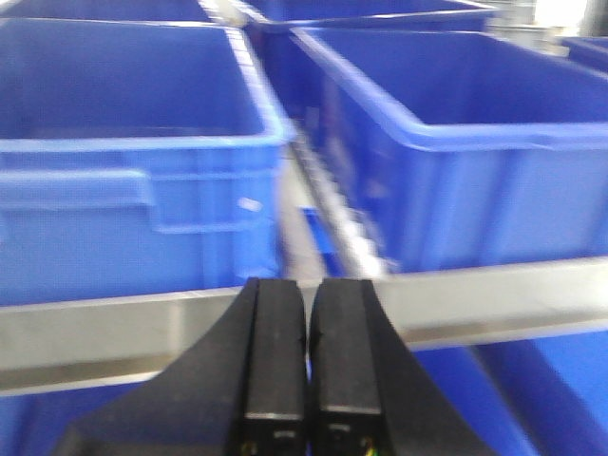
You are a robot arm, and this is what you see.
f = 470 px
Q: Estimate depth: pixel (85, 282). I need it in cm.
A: About 39.0 cm from the camera.
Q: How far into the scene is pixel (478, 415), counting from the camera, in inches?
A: Looks like 34.7 in.
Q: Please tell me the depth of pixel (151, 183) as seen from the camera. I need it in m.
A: Somewhere near 0.351 m.
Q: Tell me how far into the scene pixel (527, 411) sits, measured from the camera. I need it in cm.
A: Somewhere near 95.7 cm.
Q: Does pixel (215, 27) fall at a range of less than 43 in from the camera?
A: yes
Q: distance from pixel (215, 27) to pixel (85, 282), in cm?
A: Estimated: 44.2 cm.
